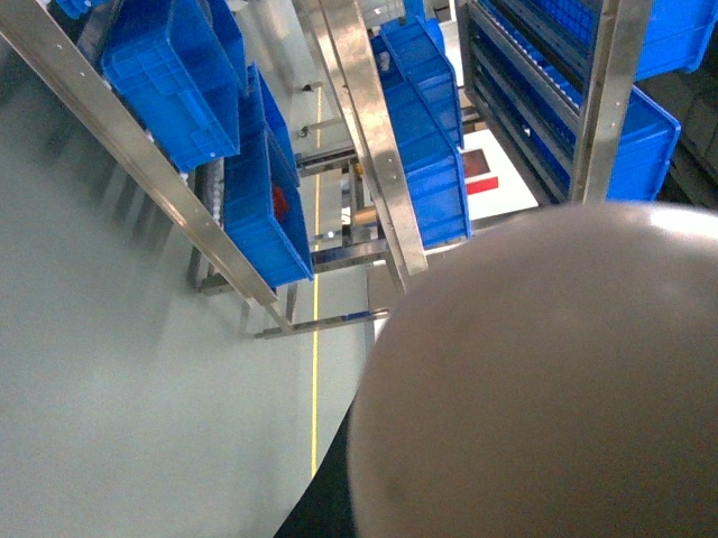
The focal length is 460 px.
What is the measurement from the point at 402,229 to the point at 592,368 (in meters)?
1.242

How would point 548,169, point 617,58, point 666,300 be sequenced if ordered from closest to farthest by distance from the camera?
point 666,300
point 617,58
point 548,169

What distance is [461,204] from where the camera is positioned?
1.283m

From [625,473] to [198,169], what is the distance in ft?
4.633

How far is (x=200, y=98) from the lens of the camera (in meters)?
1.021

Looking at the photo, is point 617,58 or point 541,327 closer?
point 541,327

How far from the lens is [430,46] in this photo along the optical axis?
62.49 inches

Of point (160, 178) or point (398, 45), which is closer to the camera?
point (160, 178)

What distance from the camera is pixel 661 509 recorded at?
0.064m

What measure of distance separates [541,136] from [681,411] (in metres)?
1.476

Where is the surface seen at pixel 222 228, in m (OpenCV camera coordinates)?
(-0.438, -0.149, 1.354)

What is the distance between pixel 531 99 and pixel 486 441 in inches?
62.04

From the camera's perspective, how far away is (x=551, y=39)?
44.82 inches

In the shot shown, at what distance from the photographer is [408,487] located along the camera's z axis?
0.082 metres

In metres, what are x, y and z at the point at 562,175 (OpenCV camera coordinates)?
(0.607, -0.322, 1.413)

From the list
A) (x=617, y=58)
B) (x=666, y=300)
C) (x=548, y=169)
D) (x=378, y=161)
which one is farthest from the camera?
(x=548, y=169)

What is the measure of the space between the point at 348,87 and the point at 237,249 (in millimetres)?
621

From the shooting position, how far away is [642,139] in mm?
1121

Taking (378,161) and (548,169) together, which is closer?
(378,161)

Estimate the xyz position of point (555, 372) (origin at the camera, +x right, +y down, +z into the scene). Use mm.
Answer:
(31, 16, 76)

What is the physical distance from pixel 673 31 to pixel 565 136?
1.267 feet

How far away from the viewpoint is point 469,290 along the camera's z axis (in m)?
0.093

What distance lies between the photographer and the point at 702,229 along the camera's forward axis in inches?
3.40
